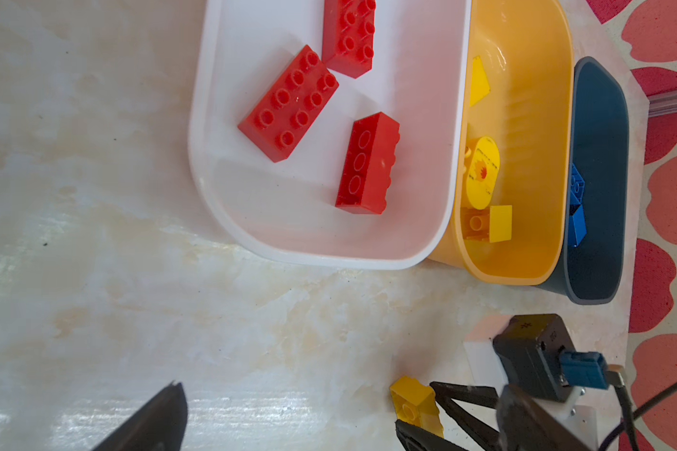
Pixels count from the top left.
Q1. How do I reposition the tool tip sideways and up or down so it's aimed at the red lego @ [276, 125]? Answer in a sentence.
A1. In the plane at right angles to the fingers, the tool must move to align with the red lego @ [276, 125] by 3.7 cm left and 4.7 cm up.

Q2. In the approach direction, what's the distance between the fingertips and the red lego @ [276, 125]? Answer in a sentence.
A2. The forward offset of the red lego @ [276, 125] from the gripper's fingertips along the approach axis is 13.5 cm.

